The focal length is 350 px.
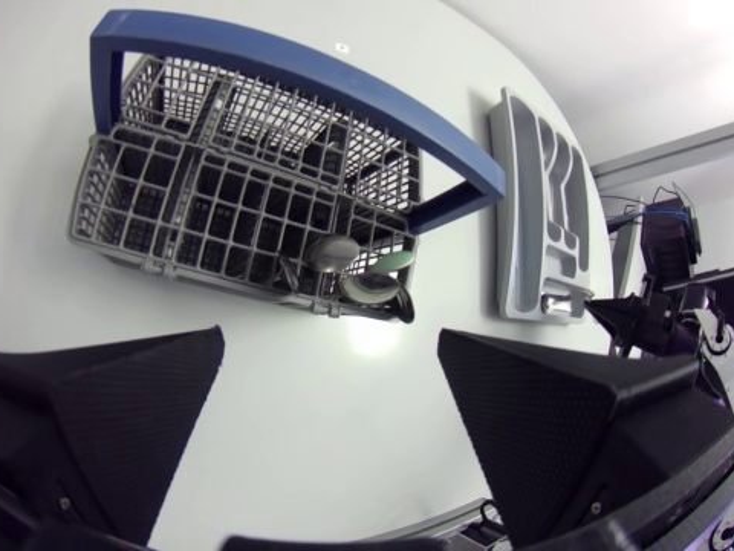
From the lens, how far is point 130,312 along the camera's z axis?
0.24 meters

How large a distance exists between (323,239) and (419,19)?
0.51 metres

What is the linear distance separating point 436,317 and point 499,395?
13.36 inches

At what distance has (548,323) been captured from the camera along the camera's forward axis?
0.55 metres

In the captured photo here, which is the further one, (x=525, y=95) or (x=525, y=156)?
(x=525, y=95)

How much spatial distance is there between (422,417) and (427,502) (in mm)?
136

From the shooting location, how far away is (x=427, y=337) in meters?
0.40

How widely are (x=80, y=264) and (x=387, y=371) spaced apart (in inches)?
12.74

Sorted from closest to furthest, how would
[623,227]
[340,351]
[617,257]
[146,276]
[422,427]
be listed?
[146,276] → [340,351] → [422,427] → [617,257] → [623,227]

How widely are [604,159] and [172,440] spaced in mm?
1472

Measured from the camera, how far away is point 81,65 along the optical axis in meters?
0.21

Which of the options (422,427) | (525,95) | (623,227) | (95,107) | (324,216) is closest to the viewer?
(95,107)

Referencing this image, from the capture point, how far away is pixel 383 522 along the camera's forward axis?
1.159ft

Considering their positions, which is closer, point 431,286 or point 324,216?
point 324,216

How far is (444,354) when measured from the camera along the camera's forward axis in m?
0.11

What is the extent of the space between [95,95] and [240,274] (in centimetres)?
12.8

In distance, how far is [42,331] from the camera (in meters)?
0.20

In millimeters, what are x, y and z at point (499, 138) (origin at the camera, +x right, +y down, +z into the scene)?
(212, -209, 486)

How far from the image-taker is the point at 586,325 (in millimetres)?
647

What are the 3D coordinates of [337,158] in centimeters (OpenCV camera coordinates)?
(-1.9, -7.9, 22.4)

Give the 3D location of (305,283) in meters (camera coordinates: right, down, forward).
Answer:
(-0.037, 0.005, 0.207)

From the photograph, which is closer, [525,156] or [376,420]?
[376,420]

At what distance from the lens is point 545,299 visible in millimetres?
530
